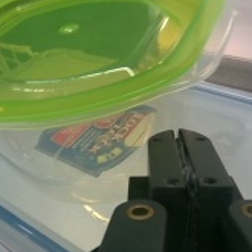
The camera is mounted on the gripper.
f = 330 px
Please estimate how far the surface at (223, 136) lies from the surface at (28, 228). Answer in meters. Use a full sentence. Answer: A straight line from the surface at (223, 136) to the surface at (28, 228) would be 0.104 meters long.
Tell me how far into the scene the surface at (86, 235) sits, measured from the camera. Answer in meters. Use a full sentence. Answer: Along the camera's viewing axis, the surface at (86, 235) is 0.140 meters out.
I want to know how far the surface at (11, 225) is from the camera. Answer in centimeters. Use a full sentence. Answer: The camera sees the surface at (11, 225) at a depth of 14.7 centimeters.
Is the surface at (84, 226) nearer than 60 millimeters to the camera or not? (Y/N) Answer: N
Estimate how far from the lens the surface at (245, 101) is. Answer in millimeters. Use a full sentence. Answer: Relative to the camera, the surface at (245, 101) sits at a depth of 181 millimeters.
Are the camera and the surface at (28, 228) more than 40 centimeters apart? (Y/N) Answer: N
